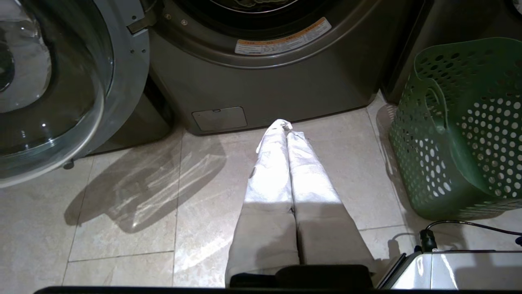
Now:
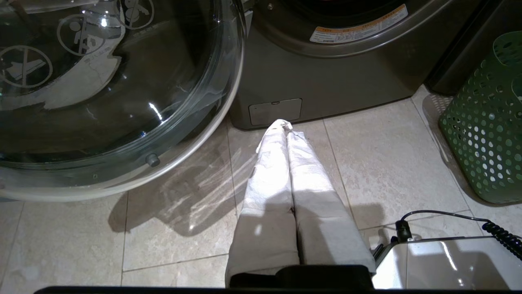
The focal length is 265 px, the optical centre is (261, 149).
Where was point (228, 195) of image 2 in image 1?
[172, 196]
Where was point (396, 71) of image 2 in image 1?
[335, 82]
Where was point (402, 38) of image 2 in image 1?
[327, 49]
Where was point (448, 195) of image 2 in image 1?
[385, 209]
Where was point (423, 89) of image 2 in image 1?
[380, 99]
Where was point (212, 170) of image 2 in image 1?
[162, 172]
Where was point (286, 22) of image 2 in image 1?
[204, 36]
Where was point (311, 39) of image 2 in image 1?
[236, 51]
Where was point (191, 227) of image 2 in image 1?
[134, 224]
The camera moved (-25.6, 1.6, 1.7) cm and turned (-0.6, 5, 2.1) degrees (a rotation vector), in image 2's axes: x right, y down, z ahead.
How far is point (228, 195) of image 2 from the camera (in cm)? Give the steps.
Match in image 1: (172, 196)
Lens distortion: small
With the camera's turn undone = (172, 196) rotated by (0.6, -5, -2.1) degrees = (147, 198)
Shift in x = 147 − 228 = -81 px
Pixels from centre = 147 − 261 = -114 px
Depth = (focal length × move right − pixels from centre × move ahead) / shift = (265 × (-25.6) − (-114) × 1.7) / (-81) = (-6784 − (-193.8)) / (-81) = -6590.2 / (-81) = 81.4 cm
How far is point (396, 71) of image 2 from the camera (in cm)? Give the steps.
Match in image 1: (335, 82)
Lens distortion: small
With the camera's turn undone = (335, 82) rotated by (0.6, -5, -2.1) degrees = (308, 78)
Shift in x = 308 − 396 = -88 px
Pixels from centre = 308 − 261 = 47 px
Depth = (focal length × move right − pixels from centre × move ahead) / shift = (265 × (-25.6) − 47 × 1.7) / (-88) = (-6784 − 79.9) / (-88) = -6863.9 / (-88) = 78.0 cm
